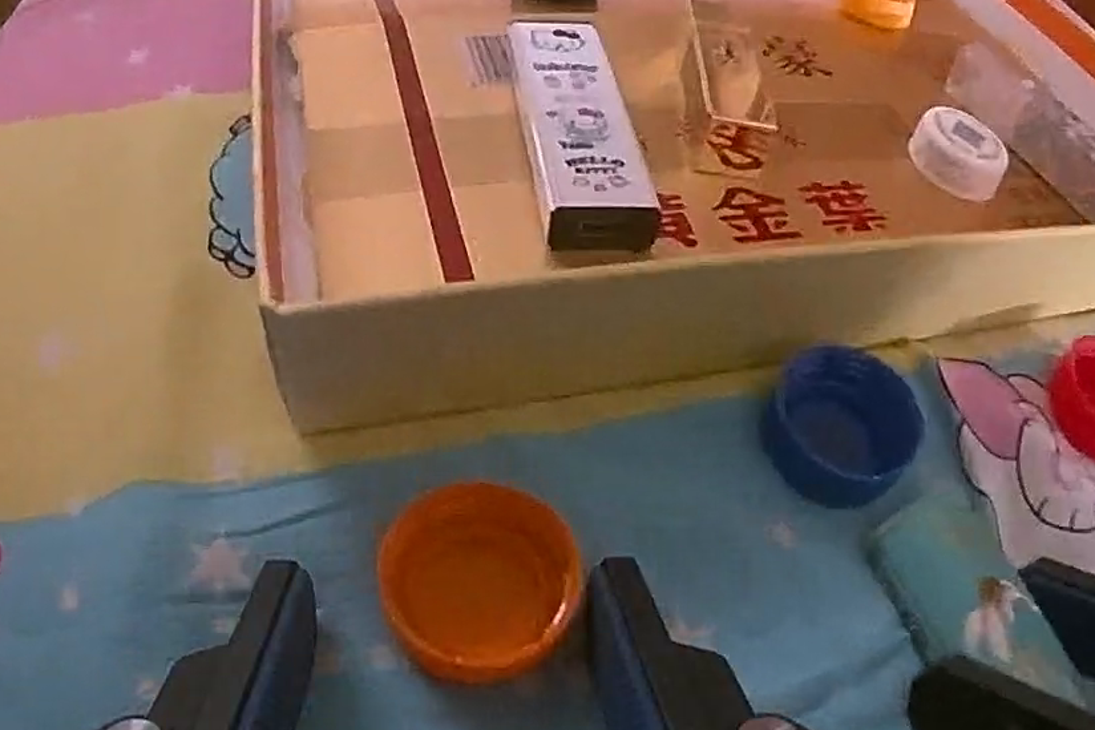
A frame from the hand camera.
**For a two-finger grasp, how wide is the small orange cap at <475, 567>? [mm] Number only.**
30

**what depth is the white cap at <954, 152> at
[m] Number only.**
0.191

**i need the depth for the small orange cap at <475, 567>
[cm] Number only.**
12.4

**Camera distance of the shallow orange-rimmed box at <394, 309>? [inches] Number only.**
4.9

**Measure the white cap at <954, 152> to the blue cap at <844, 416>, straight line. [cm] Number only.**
10.7

